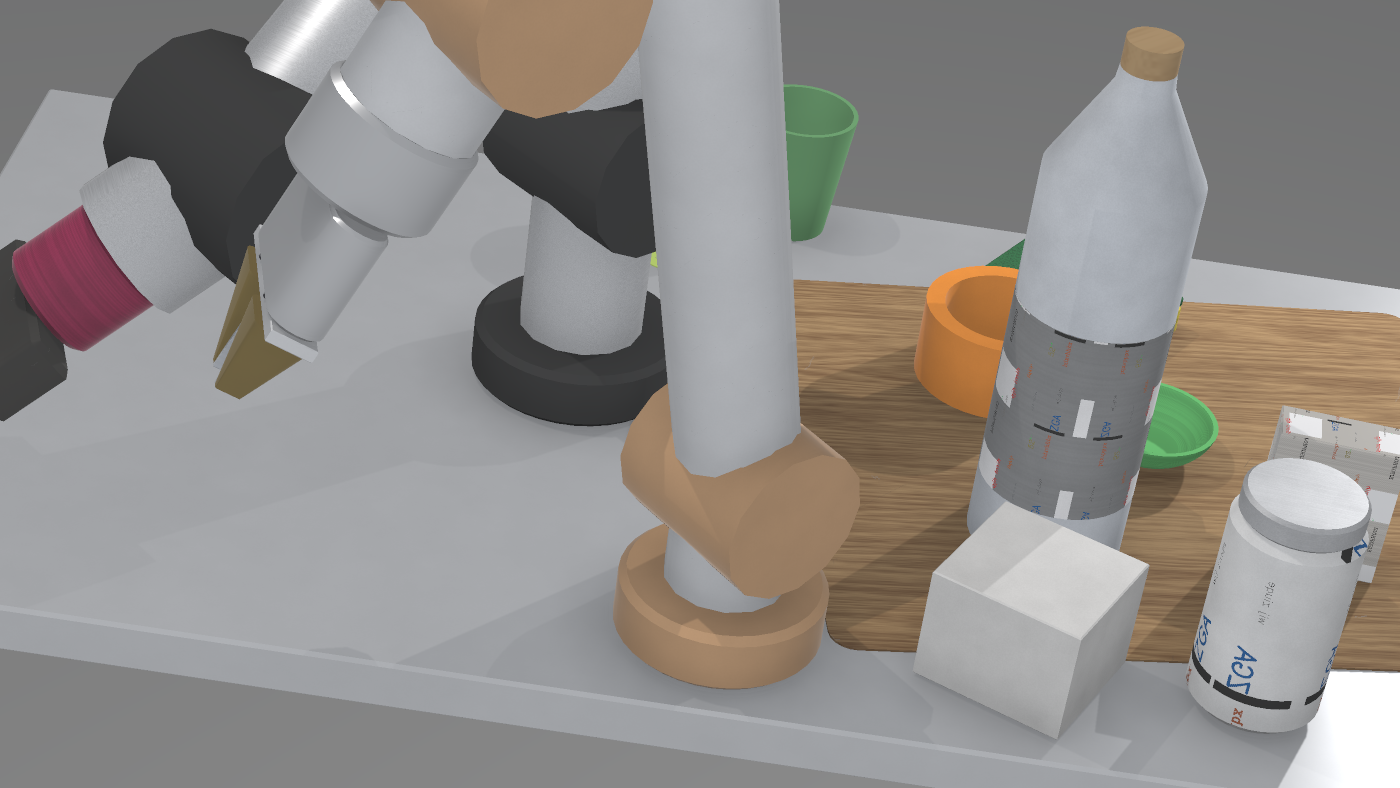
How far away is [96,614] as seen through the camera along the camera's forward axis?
1.537m

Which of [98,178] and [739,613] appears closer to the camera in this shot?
[98,178]

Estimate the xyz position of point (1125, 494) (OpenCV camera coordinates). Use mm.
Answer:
(234, 55, 1652)

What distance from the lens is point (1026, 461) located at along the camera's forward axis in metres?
1.631

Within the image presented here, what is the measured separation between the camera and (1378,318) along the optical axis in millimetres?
1948

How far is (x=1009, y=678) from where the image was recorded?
154.4 cm

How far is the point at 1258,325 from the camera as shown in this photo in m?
1.922

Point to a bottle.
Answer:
(1095,302)

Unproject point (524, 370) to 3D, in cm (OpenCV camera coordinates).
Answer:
(-10.0, -1.3, 171.8)

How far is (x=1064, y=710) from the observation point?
60.39 inches

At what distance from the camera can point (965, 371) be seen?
1.781 meters

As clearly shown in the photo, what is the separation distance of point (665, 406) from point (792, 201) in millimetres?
420

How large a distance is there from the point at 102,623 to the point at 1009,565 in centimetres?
46.7

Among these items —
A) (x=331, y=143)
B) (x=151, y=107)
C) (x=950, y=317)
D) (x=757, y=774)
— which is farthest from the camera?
(x=757, y=774)

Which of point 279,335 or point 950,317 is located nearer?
point 279,335

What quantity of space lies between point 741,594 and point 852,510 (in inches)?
2.82

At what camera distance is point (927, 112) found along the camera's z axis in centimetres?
416.6

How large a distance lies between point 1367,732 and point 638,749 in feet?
4.733
